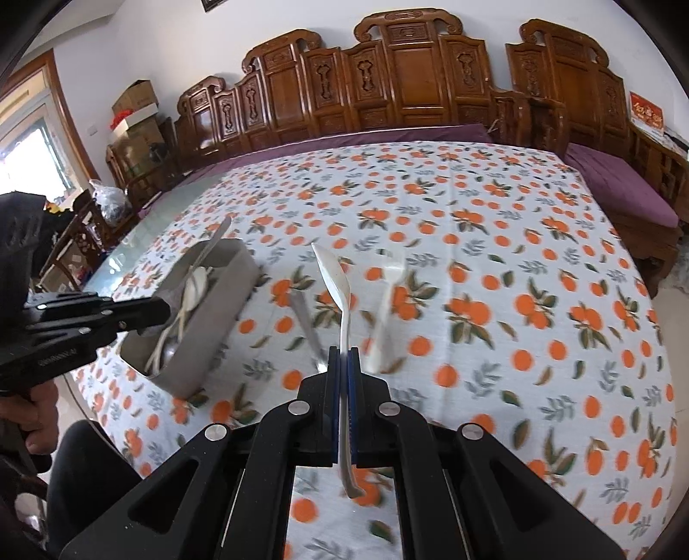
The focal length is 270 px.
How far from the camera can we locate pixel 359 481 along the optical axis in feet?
0.525

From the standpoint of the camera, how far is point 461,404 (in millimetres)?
182

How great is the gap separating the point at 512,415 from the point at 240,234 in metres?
0.471

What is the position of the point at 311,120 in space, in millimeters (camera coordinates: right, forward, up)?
(-168, 1202, 909)

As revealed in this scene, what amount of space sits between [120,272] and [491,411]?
2.710 ft

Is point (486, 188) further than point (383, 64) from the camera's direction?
No

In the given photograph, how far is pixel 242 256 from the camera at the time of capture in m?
0.306

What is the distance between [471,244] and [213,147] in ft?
6.130

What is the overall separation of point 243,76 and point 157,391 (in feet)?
5.716

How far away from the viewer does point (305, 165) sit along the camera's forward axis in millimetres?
614

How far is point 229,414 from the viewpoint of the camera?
0.721ft

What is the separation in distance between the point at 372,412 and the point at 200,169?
6.675 ft

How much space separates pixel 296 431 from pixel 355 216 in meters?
0.358

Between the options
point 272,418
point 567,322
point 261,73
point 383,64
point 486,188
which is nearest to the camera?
point 272,418

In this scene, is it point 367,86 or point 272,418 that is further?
point 367,86

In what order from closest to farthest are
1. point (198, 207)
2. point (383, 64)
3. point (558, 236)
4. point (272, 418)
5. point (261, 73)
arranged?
point (272, 418) < point (558, 236) < point (198, 207) < point (383, 64) < point (261, 73)

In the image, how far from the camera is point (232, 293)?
0.967 feet

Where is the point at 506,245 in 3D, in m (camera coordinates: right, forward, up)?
(0.204, 0.283, 0.057)

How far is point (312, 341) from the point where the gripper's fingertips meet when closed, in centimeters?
13.3

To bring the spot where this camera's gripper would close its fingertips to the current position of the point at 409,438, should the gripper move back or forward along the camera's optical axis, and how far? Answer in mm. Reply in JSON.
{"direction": "back", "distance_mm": 65}

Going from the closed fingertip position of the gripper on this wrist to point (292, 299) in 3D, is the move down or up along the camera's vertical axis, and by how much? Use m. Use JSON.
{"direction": "up", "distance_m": 0.027}

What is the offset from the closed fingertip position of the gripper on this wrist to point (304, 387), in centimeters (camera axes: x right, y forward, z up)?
(-1.5, -3.7, 0.1)

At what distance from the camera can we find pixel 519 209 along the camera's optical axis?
0.323 meters

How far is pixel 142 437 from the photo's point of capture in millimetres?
210

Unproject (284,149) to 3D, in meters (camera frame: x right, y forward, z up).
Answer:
(-0.303, 1.213, 0.729)

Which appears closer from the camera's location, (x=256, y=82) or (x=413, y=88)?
(x=413, y=88)

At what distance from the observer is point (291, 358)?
0.250 m
